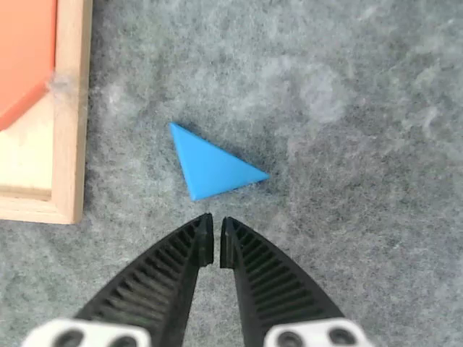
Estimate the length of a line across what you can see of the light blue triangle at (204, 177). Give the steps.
Actual size ≈ 2.4 cm
Edges: (192, 199), (220, 149)
Apparent size = sqrt((220 - 192)^2 + (199 - 149)^2) = 57 px
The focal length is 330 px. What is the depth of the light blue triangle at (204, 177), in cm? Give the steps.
Distance = focal length * actual size / apparent size = 330 * 2.4 / 57 = 13.9 cm
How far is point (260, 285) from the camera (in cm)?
9.4
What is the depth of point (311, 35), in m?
0.138
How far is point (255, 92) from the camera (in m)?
0.141
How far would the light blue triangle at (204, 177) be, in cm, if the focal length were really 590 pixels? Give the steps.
Distance = focal length * actual size / apparent size = 590 * 2.4 / 57 = 24.8 cm
